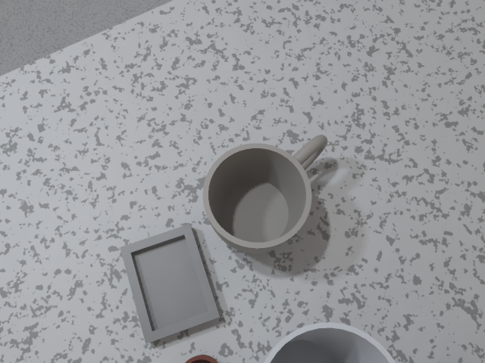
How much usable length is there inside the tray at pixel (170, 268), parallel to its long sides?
around 6.4 cm
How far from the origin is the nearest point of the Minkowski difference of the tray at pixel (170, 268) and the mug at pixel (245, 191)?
around 1.8 cm
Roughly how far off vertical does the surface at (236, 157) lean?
around 1 deg
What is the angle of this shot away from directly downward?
around 17 deg
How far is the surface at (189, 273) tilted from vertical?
around 90 deg
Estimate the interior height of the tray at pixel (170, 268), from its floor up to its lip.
around 0.8 cm
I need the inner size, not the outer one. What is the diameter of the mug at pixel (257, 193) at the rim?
around 7.1 cm
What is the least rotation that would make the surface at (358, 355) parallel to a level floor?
around 83 deg
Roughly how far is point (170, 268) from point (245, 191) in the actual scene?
around 9.1 cm
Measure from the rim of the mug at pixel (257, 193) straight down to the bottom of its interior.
around 6.2 cm
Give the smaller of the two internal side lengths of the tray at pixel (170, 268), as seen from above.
around 4.6 cm
